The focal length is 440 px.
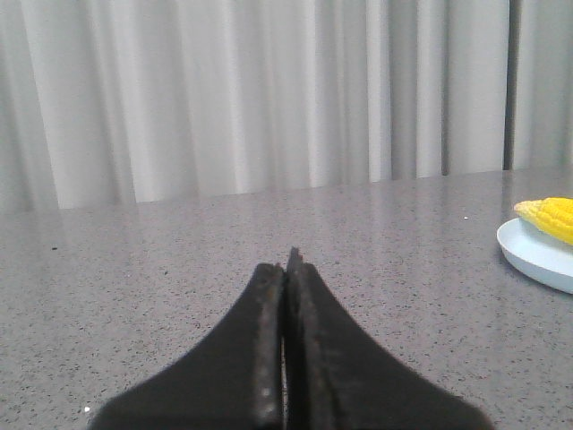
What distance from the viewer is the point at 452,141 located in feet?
2.628

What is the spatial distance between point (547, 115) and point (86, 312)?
2.610 ft

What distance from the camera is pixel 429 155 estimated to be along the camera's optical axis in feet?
2.569

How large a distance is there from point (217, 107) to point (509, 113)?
20.19 inches

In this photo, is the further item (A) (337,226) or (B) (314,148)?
(B) (314,148)

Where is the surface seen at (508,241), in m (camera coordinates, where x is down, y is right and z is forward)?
(0.045, 0.216, 0.433)

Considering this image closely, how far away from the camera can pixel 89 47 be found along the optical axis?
28.40 inches

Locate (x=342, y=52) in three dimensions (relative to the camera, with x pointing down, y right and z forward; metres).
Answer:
(-0.239, 0.093, 0.739)

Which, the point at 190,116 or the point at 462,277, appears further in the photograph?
the point at 190,116

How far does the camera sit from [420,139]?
77.9 centimetres

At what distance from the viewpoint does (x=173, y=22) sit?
717mm

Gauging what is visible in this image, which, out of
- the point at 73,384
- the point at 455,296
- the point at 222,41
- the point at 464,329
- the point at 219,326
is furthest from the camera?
the point at 222,41

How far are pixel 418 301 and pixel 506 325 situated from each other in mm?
65

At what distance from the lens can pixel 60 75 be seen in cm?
71.0

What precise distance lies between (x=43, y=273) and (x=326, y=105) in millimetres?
485

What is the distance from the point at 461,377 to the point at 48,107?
705mm

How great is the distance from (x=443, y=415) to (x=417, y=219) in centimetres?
51.9

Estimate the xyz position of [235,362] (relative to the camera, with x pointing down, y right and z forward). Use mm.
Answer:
(27, -8, 71)

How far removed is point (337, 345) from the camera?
7.8cm

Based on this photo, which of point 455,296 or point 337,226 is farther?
point 337,226

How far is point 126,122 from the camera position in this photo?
73.2 cm

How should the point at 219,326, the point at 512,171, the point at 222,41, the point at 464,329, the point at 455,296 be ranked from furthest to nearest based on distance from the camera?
the point at 512,171, the point at 222,41, the point at 455,296, the point at 464,329, the point at 219,326

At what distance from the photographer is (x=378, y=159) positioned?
0.771m
